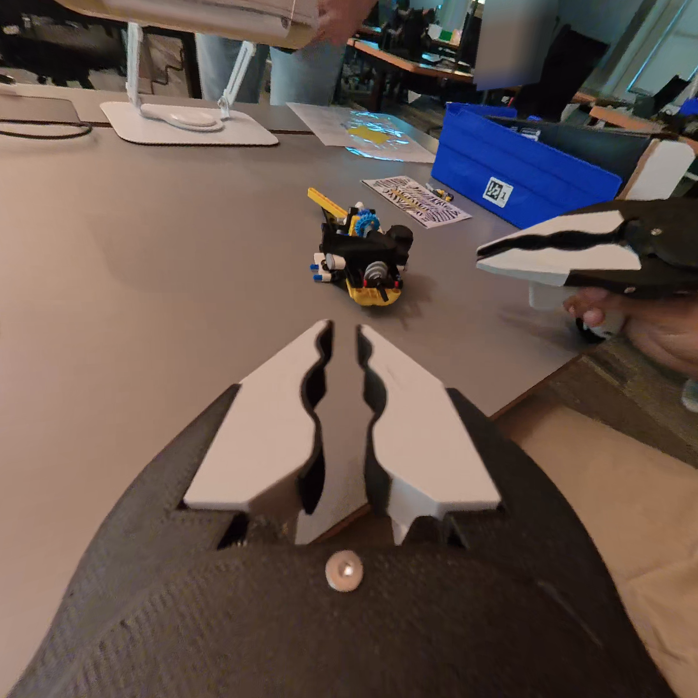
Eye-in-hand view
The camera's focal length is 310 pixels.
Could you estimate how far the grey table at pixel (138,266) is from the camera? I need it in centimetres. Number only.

26.2

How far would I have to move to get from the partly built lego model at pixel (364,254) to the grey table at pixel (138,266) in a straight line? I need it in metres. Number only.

0.187

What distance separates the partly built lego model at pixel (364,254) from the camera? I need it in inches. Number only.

10.1

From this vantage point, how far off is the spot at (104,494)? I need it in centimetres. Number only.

14.9

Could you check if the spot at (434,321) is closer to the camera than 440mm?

yes

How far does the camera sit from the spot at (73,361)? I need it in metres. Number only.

0.193

